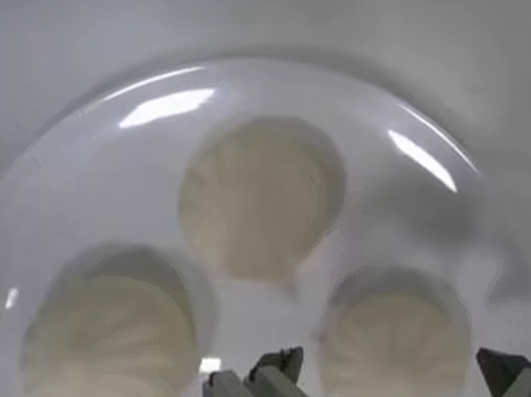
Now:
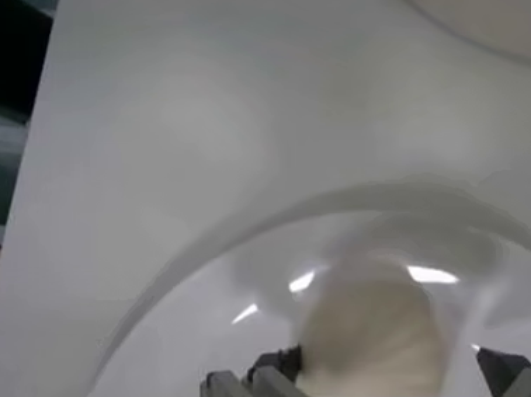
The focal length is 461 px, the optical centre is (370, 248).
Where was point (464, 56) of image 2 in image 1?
out of view
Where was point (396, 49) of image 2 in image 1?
out of view
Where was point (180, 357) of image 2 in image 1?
[68, 200]
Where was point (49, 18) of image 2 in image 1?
out of view
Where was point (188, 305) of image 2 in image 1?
[75, 148]
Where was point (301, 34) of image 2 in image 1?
out of view
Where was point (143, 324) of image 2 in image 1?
[28, 165]
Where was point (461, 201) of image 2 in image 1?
[354, 69]
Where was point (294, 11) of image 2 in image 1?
out of view
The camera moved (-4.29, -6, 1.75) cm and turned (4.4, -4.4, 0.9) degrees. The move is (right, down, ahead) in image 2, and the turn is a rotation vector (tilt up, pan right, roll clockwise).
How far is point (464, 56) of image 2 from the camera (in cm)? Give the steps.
Same point in image 1: out of view, so can't triangulate
Depth by eye ~ 28.2 cm
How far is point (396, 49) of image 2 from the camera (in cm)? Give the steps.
Same point in image 1: out of view, so can't triangulate
Depth by eye ~ 28.0 cm
